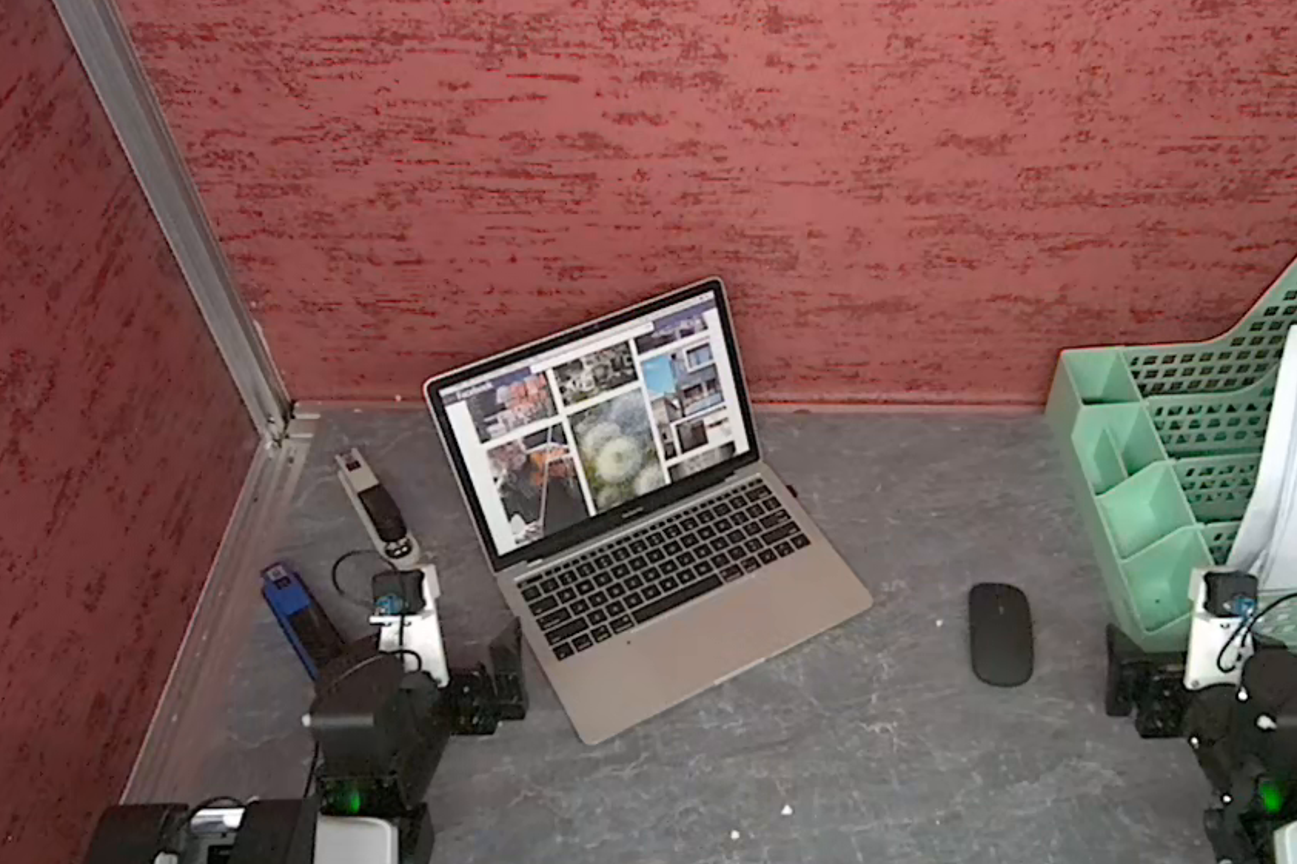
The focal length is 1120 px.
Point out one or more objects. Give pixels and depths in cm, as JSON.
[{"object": "blue black stapler", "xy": [298, 615], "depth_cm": 101.6}, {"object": "beige black stapler", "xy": [384, 529], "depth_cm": 106.4}]
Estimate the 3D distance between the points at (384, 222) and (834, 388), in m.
0.501
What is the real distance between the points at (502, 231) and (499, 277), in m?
0.059
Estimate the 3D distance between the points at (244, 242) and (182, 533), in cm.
29.2
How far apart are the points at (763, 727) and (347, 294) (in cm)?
61.6
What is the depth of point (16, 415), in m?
0.842
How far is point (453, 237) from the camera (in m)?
1.091
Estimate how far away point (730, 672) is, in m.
1.015
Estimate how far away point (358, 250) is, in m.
1.107
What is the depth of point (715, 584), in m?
1.079
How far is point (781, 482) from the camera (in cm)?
115.6
